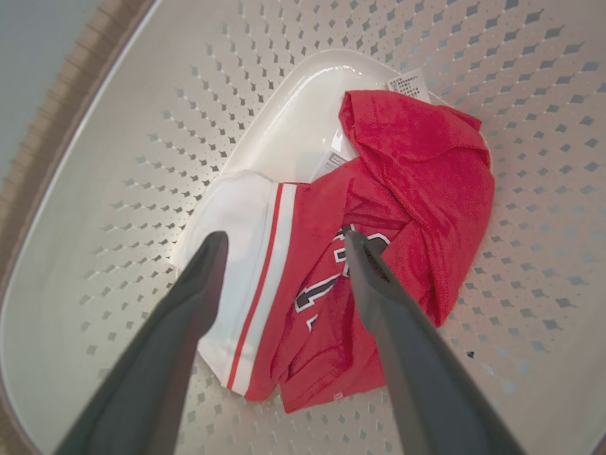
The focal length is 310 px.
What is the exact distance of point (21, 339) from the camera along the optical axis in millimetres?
130

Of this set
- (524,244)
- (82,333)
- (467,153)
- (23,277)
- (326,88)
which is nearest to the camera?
(23,277)

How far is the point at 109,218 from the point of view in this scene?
0.547ft

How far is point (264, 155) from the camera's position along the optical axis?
24.9 centimetres

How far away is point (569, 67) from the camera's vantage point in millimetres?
151

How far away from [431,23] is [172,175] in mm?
187

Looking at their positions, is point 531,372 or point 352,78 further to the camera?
point 352,78

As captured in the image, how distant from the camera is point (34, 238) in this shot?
127 mm

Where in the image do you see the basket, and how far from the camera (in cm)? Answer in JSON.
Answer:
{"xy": [83, 253], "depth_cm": 15.7}

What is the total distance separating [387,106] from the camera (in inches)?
8.57

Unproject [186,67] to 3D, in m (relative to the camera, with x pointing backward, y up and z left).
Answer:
(-0.154, 0.082, 0.060)

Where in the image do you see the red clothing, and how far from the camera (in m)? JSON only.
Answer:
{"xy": [411, 190], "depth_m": 0.206}

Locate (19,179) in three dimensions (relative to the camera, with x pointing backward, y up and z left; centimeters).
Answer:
(-11.2, 1.8, 10.8)

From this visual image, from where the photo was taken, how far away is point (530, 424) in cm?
12.9

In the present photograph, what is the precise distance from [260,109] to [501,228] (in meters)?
0.19

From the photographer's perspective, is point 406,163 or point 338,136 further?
point 338,136

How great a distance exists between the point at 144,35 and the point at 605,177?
222 millimetres

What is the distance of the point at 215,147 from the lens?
223 millimetres

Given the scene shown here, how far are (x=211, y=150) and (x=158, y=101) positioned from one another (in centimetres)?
6.9
